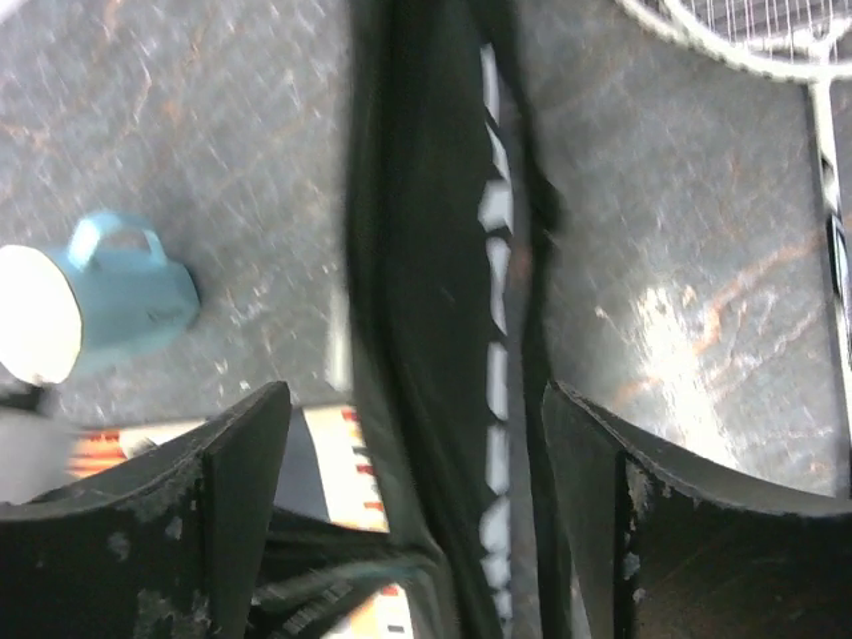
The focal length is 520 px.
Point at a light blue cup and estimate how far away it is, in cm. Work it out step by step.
Position in the image: (135, 300)
Endpoints: (68, 243), (112, 364)
Apparent span = sqrt((112 - 68)^2 + (364 - 243)^2) = 129 px
Physical span ≈ 8.0 cm
Depth = focal length * physical span / apparent span = 520 * 8.0 / 129 = 32.2 cm
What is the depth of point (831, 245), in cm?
26.7
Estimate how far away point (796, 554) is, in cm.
5.0
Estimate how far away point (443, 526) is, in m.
0.228
